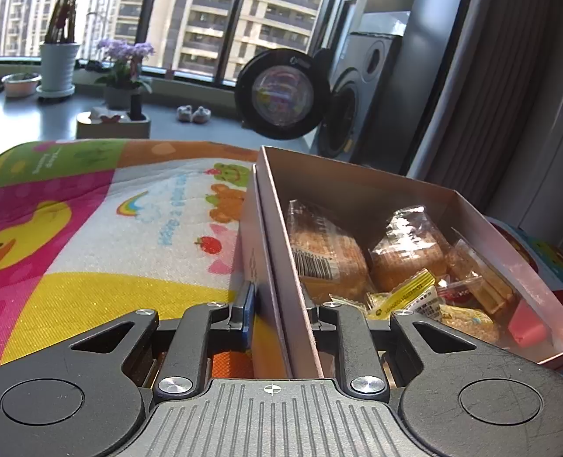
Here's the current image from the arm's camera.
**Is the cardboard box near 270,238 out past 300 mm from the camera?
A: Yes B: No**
B: No

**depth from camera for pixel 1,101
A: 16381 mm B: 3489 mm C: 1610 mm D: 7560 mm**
C: 1610 mm

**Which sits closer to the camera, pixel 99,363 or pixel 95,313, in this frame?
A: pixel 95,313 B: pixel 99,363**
B: pixel 99,363

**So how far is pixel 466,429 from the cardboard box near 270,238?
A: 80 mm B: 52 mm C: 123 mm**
C: 123 mm

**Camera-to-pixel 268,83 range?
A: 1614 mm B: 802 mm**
A: 1614 mm

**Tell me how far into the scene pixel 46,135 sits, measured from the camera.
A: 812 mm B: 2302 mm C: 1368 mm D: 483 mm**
C: 1368 mm

